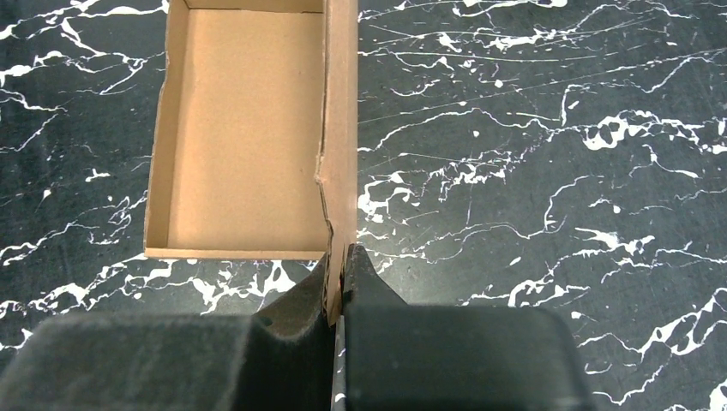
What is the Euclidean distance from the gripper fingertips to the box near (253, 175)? 0.15 m.
